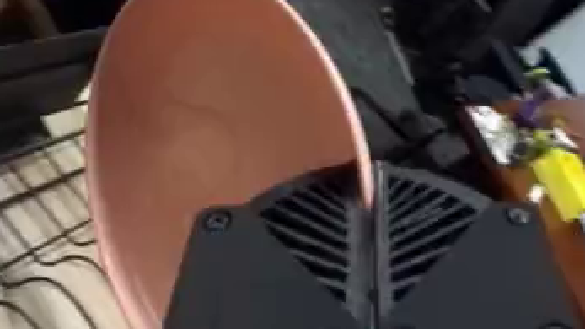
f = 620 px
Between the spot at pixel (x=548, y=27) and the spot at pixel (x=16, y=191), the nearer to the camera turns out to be the spot at pixel (x=16, y=191).
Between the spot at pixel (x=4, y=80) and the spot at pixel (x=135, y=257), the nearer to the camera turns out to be the spot at pixel (x=135, y=257).
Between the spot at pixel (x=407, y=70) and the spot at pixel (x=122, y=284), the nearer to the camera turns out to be the spot at pixel (x=122, y=284).
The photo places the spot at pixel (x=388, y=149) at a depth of 2.271 m.
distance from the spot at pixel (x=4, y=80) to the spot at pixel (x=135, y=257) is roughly 0.171 m
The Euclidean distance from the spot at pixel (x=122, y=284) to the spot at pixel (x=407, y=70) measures 2.516 m.
